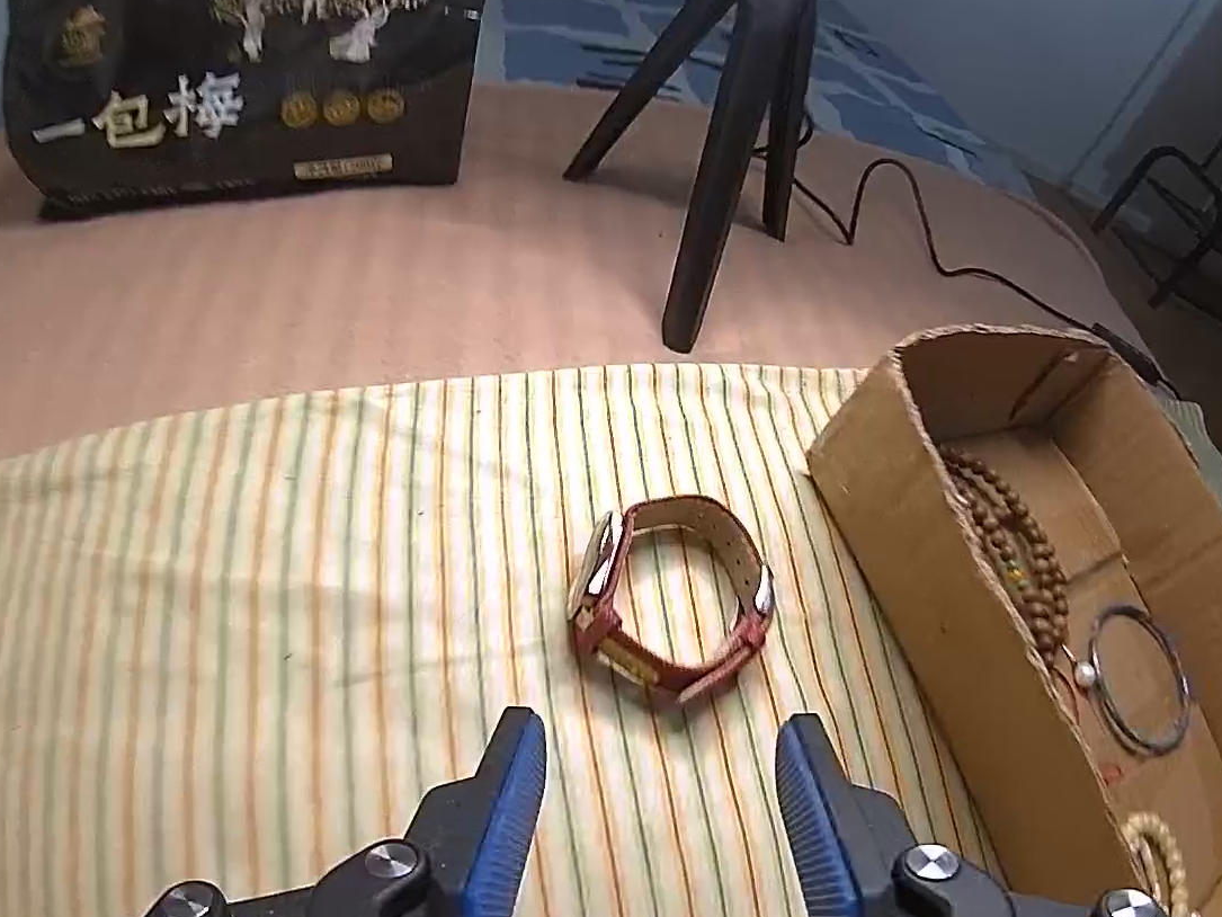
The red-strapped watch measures 5.4 centimeters across.
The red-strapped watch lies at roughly 17.7 centimeters from the camera.
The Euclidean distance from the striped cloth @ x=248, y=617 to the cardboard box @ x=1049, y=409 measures 33.1 centimeters.
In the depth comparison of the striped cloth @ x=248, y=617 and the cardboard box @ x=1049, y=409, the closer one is the striped cloth.
